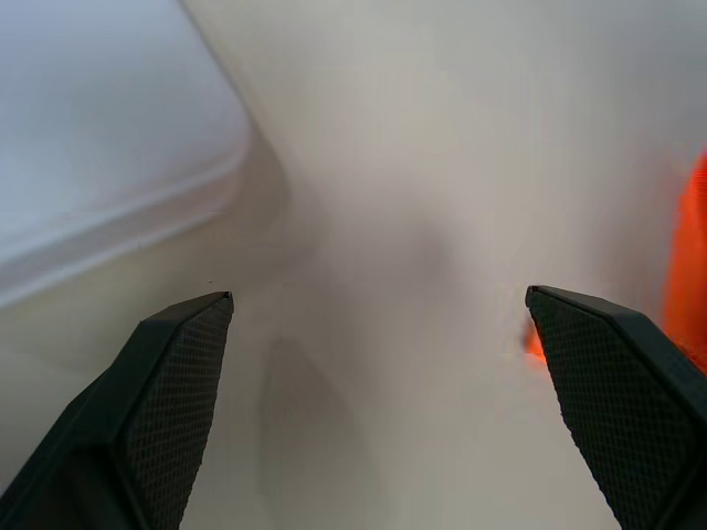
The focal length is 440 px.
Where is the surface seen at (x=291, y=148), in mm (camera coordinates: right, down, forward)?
(-18, -36, 136)

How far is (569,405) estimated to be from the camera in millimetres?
84

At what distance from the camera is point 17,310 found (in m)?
0.094

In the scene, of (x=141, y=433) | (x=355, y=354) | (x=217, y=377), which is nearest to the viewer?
(x=141, y=433)

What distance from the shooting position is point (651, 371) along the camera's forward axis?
62 mm

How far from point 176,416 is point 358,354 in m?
0.062

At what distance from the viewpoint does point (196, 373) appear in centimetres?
7.6

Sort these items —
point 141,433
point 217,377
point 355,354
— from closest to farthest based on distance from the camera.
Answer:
1. point 141,433
2. point 217,377
3. point 355,354

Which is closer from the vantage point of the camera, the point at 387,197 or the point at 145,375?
the point at 145,375

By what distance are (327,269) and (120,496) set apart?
0.264 feet

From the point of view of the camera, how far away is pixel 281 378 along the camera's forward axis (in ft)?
0.365

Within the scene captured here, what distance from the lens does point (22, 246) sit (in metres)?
0.095

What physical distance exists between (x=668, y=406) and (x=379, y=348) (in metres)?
0.075

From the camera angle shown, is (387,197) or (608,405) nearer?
(608,405)

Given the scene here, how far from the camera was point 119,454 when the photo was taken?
0.181 ft

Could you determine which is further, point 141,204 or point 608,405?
point 141,204

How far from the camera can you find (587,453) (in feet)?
0.255

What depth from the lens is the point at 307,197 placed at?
0.134 meters

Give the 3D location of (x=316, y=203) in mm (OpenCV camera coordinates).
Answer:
(-10, -19, 134)

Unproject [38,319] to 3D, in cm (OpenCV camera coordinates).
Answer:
(-6.8, 1.2, 9.5)

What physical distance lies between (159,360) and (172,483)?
0.065ft
